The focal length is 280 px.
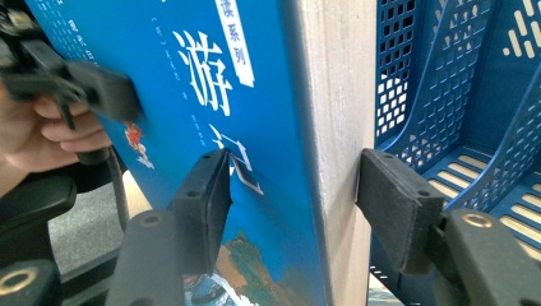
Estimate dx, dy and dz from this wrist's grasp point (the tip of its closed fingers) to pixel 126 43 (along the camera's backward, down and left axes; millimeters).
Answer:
(-3, -52, 69)

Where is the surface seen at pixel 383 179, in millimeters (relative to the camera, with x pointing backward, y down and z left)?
(-80, 8, -33)

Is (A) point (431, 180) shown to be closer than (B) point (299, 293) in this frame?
No

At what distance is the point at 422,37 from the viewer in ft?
1.177

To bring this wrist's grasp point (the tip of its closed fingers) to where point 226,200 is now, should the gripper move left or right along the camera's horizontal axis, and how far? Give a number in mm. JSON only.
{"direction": "left", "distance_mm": 23}

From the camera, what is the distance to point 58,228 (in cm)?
151.4

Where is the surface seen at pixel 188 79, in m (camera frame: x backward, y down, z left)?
(-0.099, -0.026, 0.029)

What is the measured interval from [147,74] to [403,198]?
108 mm

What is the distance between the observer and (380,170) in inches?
3.21

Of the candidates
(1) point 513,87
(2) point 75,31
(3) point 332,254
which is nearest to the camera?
(3) point 332,254

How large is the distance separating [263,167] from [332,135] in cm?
2.3

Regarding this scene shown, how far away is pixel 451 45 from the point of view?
27.6 centimetres

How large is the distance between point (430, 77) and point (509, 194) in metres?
0.166

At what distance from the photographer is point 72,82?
128 mm

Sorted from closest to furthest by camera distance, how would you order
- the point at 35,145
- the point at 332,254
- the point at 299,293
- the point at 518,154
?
the point at 332,254 < the point at 299,293 < the point at 35,145 < the point at 518,154

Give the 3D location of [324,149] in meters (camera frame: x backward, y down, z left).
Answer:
(-0.083, -0.001, -0.016)

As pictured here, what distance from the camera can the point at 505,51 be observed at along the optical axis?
0.995 ft

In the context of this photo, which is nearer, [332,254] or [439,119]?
[332,254]

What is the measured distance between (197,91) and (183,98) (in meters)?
0.013

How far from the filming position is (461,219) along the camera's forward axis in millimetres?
64

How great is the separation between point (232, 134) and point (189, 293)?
183 mm

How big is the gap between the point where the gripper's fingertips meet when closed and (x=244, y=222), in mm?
31

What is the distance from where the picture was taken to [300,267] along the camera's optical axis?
9.7 cm

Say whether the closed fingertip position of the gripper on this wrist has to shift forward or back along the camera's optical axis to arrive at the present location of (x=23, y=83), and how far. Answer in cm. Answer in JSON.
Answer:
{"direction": "forward", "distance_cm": 2.2}

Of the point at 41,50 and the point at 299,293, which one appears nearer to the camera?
the point at 299,293

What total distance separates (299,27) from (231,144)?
1.57 inches

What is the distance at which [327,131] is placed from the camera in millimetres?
82
